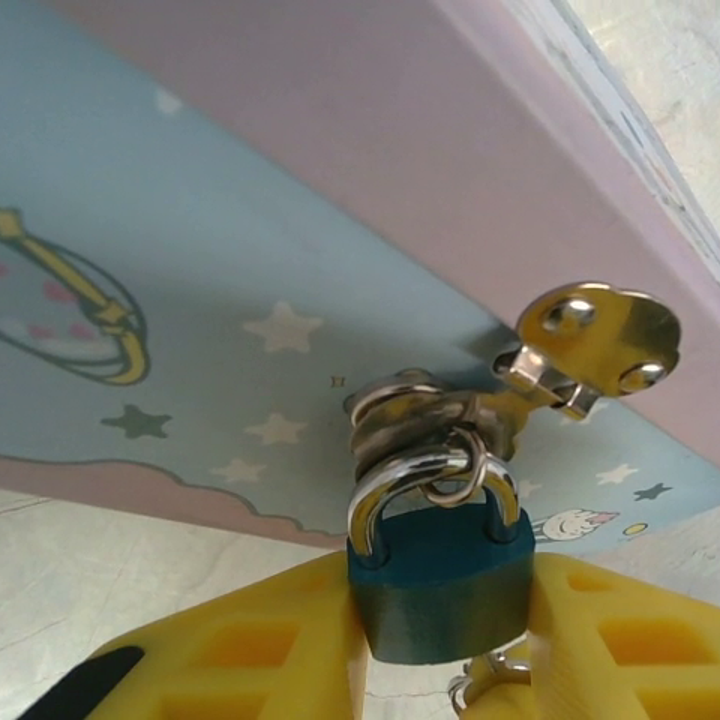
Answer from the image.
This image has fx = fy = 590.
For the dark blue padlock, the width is 0.024 m.
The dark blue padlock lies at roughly 0.074 m from the camera.
